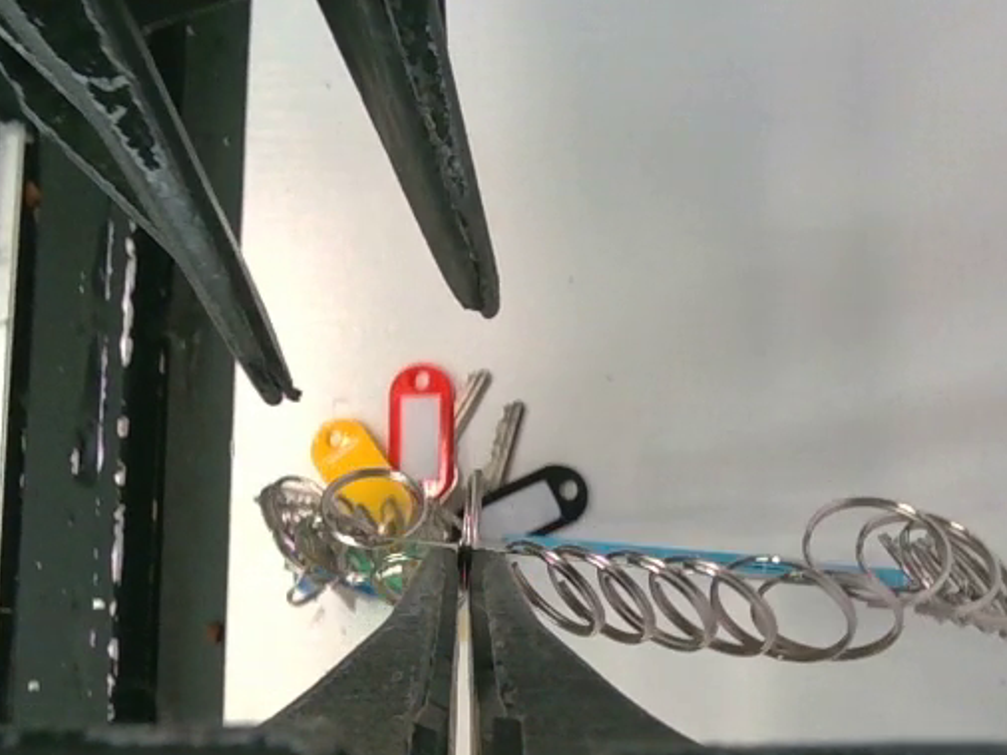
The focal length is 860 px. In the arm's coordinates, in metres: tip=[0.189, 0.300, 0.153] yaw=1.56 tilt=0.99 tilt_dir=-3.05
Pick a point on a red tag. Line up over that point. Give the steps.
Red tag: pixel (420, 391)
Where the gripper would land: (531, 555)
Gap right in the image: about -0.039 m
Gap up in the image: about 0.059 m
Image right, in the arm's axes = (cos(yaw), sin(yaw)) = (cos(1.56), sin(1.56)) = (0.011, 1.000)
Image up, in the arm's axes = (-sin(yaw), cos(yaw)) = (-1.000, 0.011)
Move = gap right * image right + gap up * image up = -0.039 * (0.011, 1.000) + 0.059 * (-1.000, 0.011) = (-0.059, -0.038) m
Goal = tip + move = (0.189, 0.300) + (-0.059, -0.038) = (0.130, 0.262) m
Distance to move = sqrt((-0.059)^2 + (-0.038)^2) = 0.070 m
Lined up already (within 0.02 m)? 0.070 >= 0.02, so no
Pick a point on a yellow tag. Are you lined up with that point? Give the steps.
Yellow tag: pixel (345, 447)
Where the gripper would land: (531, 555)
Gap right in the image: about -0.065 m
Gap up in the image: about 0.038 m
Image right, in the arm's axes = (cos(yaw), sin(yaw)) = (cos(1.56), sin(1.56)) = (0.011, 1.000)
Image up, in the arm's axes = (-sin(yaw), cos(yaw)) = (-1.000, 0.011)
Move = gap right * image right + gap up * image up = -0.065 * (0.011, 1.000) + 0.038 * (-1.000, 0.011) = (-0.039, -0.065) m
Goal = tip + move = (0.189, 0.300) + (-0.039, -0.065) = (0.150, 0.235) m
Distance to move = sqrt((-0.039)^2 + (-0.065)^2) = 0.076 m
Lined up (within 0.02 m)? 0.076 >= 0.02, so no
